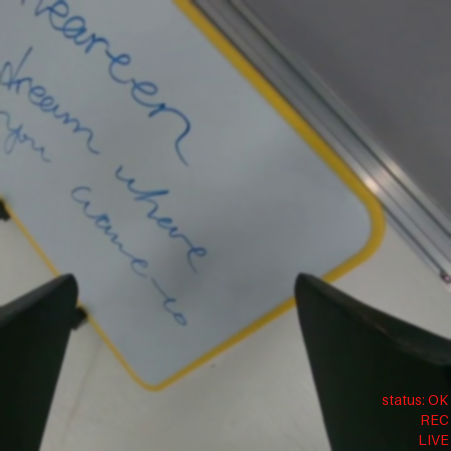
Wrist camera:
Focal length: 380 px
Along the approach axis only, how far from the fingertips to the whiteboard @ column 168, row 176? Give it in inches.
4.6 inches
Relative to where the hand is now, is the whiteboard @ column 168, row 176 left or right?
left
